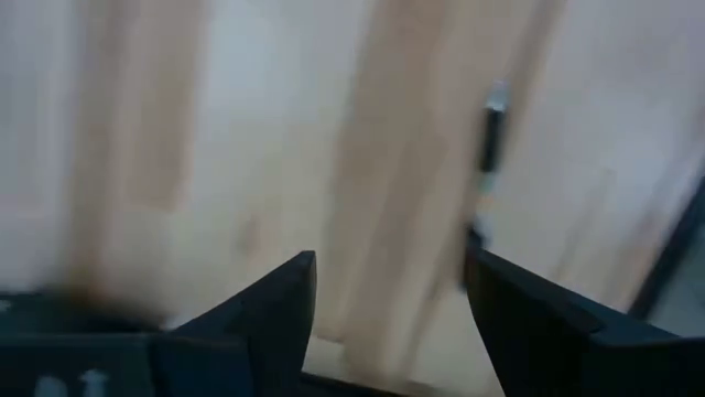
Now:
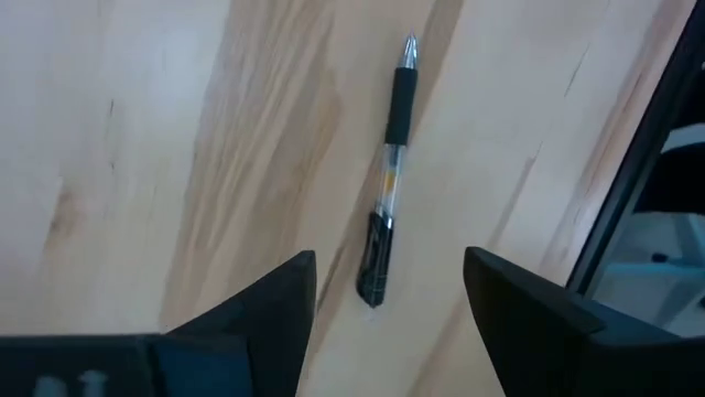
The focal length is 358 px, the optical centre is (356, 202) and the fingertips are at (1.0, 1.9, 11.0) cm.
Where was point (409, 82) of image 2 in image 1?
[499, 124]
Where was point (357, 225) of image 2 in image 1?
[458, 236]
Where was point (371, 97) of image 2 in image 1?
[467, 135]
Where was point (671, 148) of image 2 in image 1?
out of view
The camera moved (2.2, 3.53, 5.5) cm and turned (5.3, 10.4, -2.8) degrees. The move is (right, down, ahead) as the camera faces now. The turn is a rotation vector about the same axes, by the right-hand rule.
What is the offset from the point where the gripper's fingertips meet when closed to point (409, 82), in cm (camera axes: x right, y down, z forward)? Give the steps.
In image 1: (499, 124)
Lens distortion: small
Without the rotation = (499, 124) rotated by (-5.3, -10.4, 2.8) degrees = (429, 166)
Disparity in y = 166 - 82 = 84 px
Pixels from centre = 166 - 202 = -36 px
Depth = (focal length · move down - pixels from centre · move ahead) / disparity = (358 · 3.53 - (-36) · 5.5) / 84 = (1263.74 - (-198)) / 84 = 1461.74 / 84 = 17.4 cm
Right of the camera = (x - centre x) · depth / focal length = (409 - 356) · 17.4 / 358 = 2.6 cm
Down from the camera = (y - centre y) · depth / focal length = (82 - 202) · 17.4 / 358 = -5.8 cm
Offset = (right, down, depth) - fingertips = (2.6, -5.8, 17.4) - (1.0, 1.9, 11.0) = (1.6, -7.7, 6.4) cm
Would closing now pinch that exact spot? no
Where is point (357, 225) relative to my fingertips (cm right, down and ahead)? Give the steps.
In image 1: (458, 236)
Lens distortion: small
Without the rotation = (458, 236) rotated by (-5.3, -10.4, 2.8) degrees = (389, 271)
Disparity in y = 271 - 225 = 46 px
Pixels from centre = 271 - 202 = 69 px
Depth = (focal length · move down - pixels from centre · move ahead) / disparity = (358 · 3.53 - 69 · 5.5) / 46 = (1263.74 - 379.5) / 46 = 884.24 / 46 = 19.2 cm
Right of the camera = (x - centre x) · depth / focal length = (357 - 356) · 19.2 / 358 = 0.1 cm
Down from the camera = (y - centre y) · depth / focal length = (225 - 202) · 19.2 / 358 = 1.2 cm
Offset = (right, down, depth) - fingertips = (0.1, 1.2, 19.2) - (1.0, 1.9, 11.0) = (-0.9, -0.7, 8.2) cm
Would closing now pinch that exact spot? no
